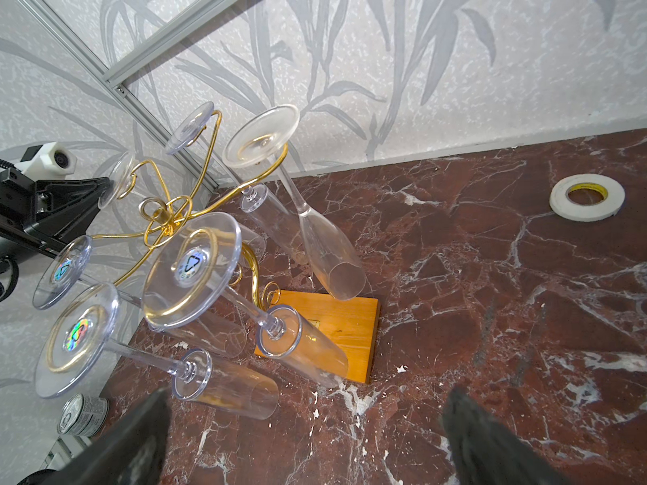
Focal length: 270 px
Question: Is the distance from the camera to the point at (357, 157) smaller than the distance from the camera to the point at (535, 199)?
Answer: no

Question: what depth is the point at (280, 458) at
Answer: 0.400 m or so.

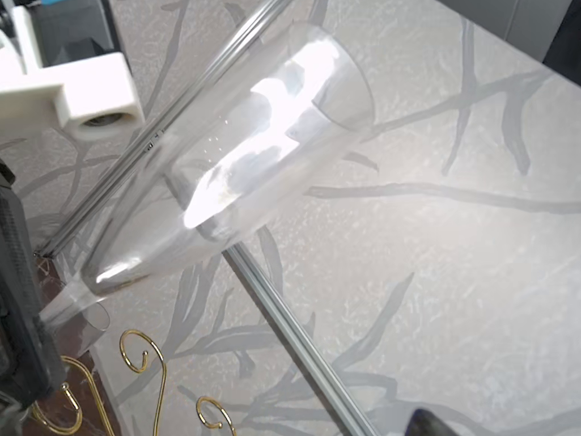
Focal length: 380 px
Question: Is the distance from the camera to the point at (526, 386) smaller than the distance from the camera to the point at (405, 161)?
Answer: yes

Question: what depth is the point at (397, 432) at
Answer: 0.640 m or so.

